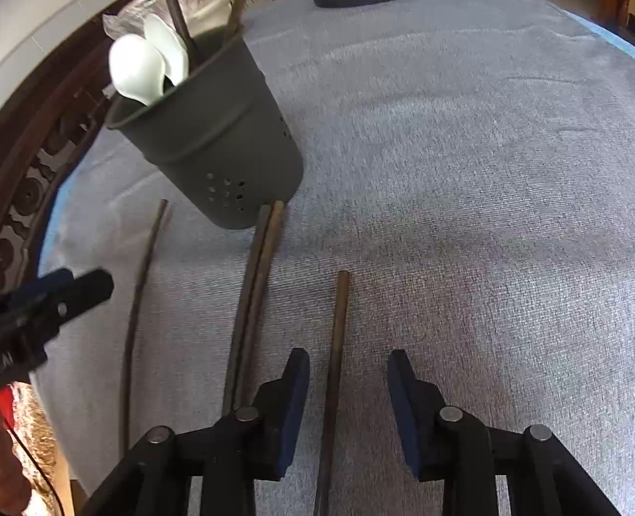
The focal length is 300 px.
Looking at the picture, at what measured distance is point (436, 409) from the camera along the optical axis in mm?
74

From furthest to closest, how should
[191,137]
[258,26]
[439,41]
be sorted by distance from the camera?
[258,26]
[439,41]
[191,137]

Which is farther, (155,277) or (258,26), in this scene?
(258,26)

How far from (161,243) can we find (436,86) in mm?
234

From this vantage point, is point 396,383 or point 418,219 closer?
point 396,383

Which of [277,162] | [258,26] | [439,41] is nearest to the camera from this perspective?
[277,162]

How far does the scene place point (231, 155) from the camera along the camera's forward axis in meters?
0.147

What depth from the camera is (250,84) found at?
0.438 ft

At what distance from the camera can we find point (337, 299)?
0.466 ft

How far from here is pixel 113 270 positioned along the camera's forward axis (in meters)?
0.211

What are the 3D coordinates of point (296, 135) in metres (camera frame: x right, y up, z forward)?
(-0.016, 0.088, 0.204)

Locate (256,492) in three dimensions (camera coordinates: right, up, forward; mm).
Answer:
(-33, -113, 113)

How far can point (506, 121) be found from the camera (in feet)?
0.520

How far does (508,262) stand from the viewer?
123mm

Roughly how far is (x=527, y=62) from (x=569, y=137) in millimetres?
107

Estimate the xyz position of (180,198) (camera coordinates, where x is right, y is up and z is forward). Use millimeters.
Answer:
(-107, 47, 214)

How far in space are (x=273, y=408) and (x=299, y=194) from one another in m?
0.128

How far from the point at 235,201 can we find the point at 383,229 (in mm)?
87

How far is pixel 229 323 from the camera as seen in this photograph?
0.508ft

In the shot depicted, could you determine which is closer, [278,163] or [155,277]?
[278,163]

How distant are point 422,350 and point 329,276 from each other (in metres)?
0.057

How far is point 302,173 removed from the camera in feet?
0.599

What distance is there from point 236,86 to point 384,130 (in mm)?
100
